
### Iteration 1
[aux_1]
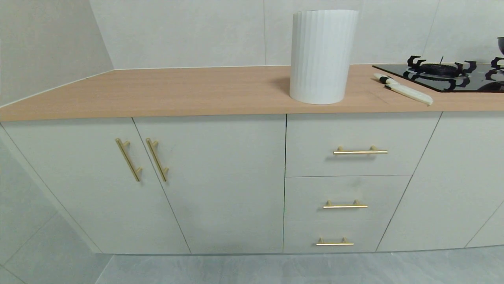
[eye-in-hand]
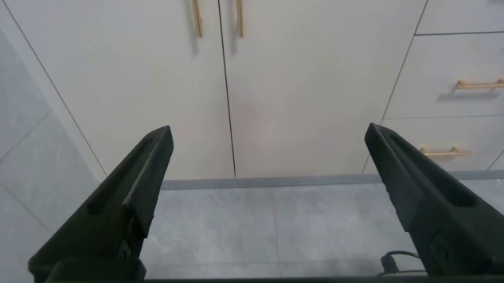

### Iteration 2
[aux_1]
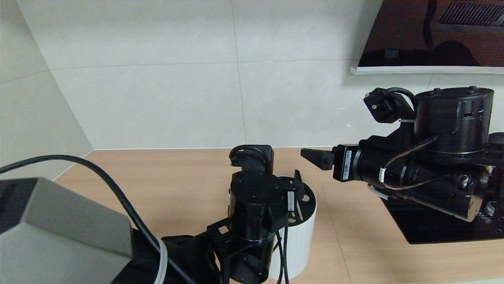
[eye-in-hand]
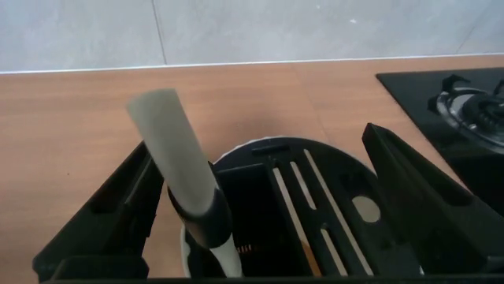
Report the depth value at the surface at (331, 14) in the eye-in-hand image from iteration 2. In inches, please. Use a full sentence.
The depth of the surface at (331, 14) in the eye-in-hand image from iteration 2 is 23.1 inches.

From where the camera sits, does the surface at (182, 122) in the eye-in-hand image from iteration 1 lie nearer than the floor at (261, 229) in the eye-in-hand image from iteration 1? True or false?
True.

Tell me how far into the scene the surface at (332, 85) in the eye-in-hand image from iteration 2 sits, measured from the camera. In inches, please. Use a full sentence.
The depth of the surface at (332, 85) in the eye-in-hand image from iteration 2 is 23.9 inches.

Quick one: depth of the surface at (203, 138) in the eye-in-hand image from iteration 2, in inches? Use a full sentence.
In camera coordinates, the surface at (203, 138) in the eye-in-hand image from iteration 2 has a depth of 17.6 inches.

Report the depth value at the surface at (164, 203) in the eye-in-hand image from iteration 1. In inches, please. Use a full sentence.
Seen from the camera, the surface at (164, 203) in the eye-in-hand image from iteration 1 lies at a depth of 35.5 inches.

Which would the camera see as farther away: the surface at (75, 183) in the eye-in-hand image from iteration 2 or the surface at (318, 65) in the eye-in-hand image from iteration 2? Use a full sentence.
Depth comparison of the surface at (75, 183) in the eye-in-hand image from iteration 2 and the surface at (318, 65) in the eye-in-hand image from iteration 2: the farther is the surface at (318, 65) in the eye-in-hand image from iteration 2.

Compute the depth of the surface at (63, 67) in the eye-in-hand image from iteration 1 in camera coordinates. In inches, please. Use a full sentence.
The camera is separated from the surface at (63, 67) in the eye-in-hand image from iteration 1 by 21.8 inches.

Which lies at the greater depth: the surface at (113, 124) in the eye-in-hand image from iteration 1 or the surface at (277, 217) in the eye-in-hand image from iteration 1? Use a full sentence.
Between the surface at (113, 124) in the eye-in-hand image from iteration 1 and the surface at (277, 217) in the eye-in-hand image from iteration 1, the one lying at greater depth is the surface at (277, 217) in the eye-in-hand image from iteration 1.

